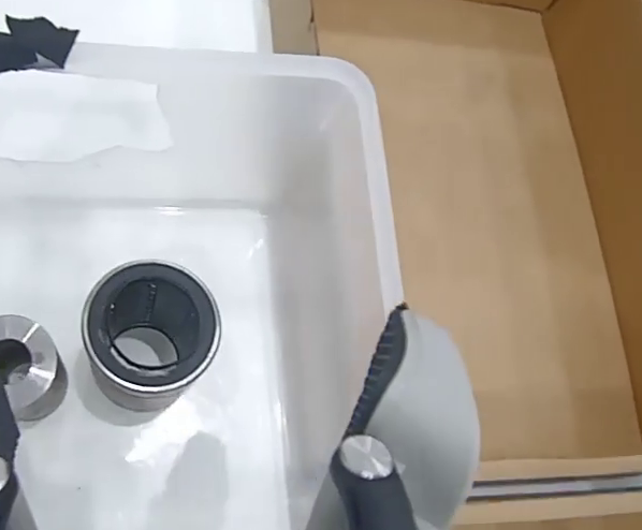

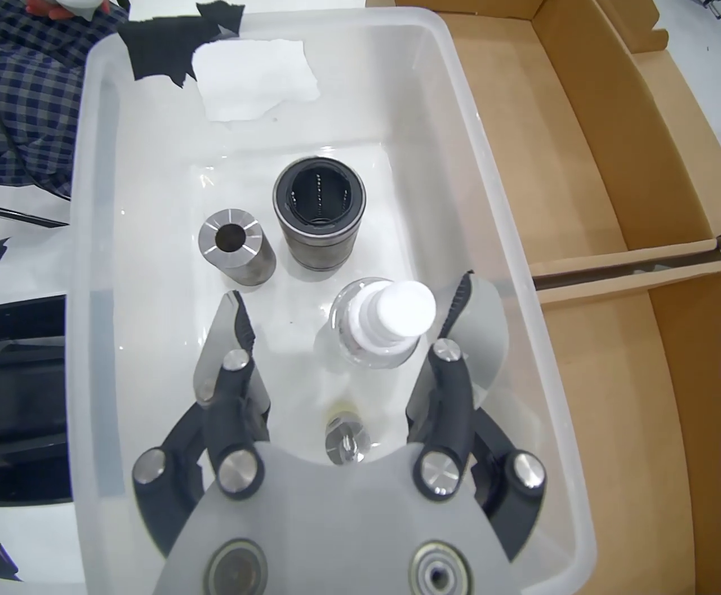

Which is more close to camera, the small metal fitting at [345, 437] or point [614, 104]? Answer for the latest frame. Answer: the small metal fitting at [345, 437]
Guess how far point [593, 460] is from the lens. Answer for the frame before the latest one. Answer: roughly 229 millimeters
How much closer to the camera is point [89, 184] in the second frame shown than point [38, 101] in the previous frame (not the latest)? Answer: 78 millimeters
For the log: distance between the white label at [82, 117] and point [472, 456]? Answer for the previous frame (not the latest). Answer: roughly 192 millimeters
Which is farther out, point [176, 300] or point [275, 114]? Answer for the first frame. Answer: point [275, 114]
